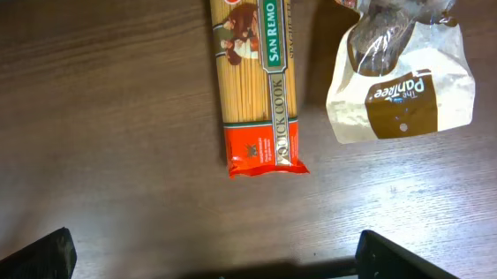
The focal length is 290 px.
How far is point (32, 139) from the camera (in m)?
0.377
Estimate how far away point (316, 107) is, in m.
0.329
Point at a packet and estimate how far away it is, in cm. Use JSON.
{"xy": [402, 90], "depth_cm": 29.7}
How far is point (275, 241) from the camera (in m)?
0.364
